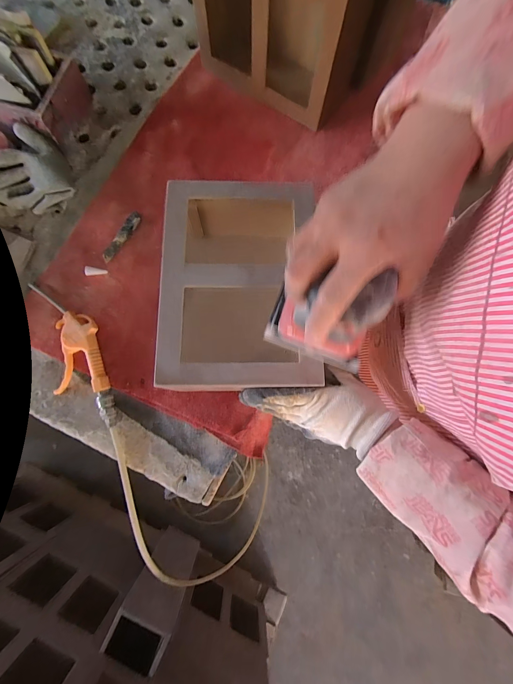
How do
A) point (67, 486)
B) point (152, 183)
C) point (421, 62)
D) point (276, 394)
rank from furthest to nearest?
1. point (67, 486)
2. point (152, 183)
3. point (276, 394)
4. point (421, 62)

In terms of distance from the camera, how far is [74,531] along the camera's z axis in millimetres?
855

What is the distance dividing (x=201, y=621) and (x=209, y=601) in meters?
0.09

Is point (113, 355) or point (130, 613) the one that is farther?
point (130, 613)

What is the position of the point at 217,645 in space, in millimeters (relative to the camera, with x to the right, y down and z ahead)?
(-97, 759, 707)

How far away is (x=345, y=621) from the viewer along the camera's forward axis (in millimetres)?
1001

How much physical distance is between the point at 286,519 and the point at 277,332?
41.39 inches

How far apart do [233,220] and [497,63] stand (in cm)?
36.0

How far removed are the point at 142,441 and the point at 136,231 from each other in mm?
355

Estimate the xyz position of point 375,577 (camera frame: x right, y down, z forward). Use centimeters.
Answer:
(45.8, 90.5, 108.5)

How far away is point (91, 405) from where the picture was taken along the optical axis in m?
0.45

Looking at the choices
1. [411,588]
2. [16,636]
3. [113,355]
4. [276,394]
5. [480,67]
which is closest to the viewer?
[480,67]

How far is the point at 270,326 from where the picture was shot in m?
0.33

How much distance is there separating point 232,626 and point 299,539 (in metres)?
0.36

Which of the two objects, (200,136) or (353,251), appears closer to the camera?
(353,251)

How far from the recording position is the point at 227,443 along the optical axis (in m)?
0.43

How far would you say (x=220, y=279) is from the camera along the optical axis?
357mm

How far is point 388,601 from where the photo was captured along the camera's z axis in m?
1.07

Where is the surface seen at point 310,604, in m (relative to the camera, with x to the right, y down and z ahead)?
(0.194, 0.943, 1.015)

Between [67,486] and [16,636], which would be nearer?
[16,636]

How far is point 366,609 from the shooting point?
1.02 meters

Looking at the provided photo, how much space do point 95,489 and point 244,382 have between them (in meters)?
1.05

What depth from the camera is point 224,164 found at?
1.696 feet
